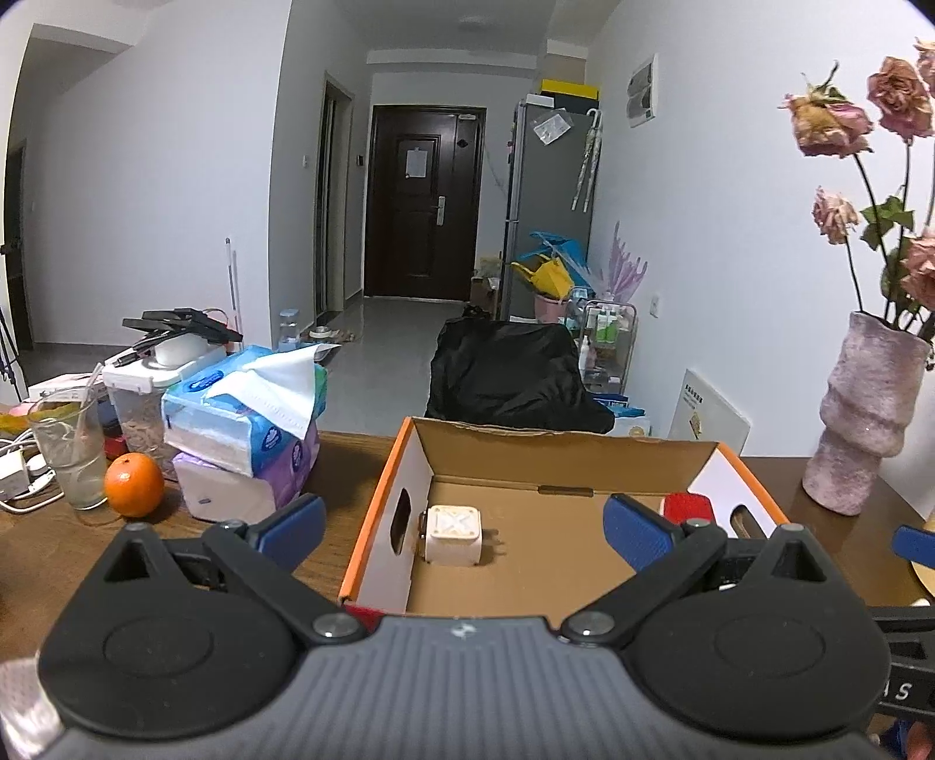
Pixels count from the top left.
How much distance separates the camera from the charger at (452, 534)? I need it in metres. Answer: 0.316
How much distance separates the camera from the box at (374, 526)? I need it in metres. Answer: 0.265
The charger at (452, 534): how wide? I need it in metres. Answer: 0.042
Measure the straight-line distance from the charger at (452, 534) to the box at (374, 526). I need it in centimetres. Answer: 7.3
